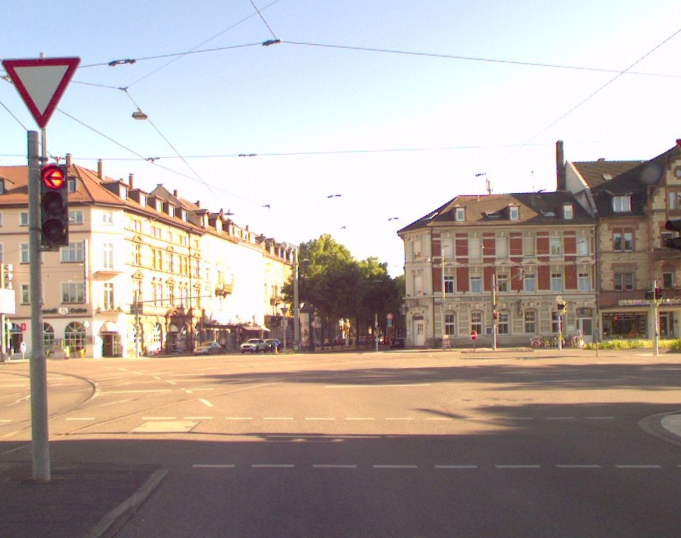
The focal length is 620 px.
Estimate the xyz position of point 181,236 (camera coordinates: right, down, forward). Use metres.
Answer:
(-18.69, -3.65, 71.54)

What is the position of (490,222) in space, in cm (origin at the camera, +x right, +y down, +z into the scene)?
(1345, -401, 5964)

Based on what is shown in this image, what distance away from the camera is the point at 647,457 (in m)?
7.65

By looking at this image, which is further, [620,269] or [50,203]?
[620,269]

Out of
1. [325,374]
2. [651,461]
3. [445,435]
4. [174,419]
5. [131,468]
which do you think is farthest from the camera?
[325,374]

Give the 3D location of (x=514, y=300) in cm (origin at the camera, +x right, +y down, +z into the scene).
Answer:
(1567, 301, 5915)

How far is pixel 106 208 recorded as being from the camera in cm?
5760

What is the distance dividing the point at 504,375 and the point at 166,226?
54334 millimetres

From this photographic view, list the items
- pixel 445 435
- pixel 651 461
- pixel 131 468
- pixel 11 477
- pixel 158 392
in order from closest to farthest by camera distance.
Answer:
1. pixel 11 477
2. pixel 131 468
3. pixel 651 461
4. pixel 445 435
5. pixel 158 392

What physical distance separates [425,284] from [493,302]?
7301 mm

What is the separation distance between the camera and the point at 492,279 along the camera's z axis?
178 ft

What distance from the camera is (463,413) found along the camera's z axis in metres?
11.4

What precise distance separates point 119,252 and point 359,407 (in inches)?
1998

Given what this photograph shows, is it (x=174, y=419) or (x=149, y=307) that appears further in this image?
(x=149, y=307)

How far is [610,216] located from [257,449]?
58975 millimetres

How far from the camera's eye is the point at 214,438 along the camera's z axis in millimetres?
8482

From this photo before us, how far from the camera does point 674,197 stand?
66.5 meters

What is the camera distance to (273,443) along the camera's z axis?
8061 mm

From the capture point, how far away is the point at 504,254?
59.7 metres

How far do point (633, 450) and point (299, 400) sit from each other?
6924 millimetres

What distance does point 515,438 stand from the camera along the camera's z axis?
8776 mm

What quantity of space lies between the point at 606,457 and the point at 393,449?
249 cm

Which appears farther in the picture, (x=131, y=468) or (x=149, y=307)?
(x=149, y=307)
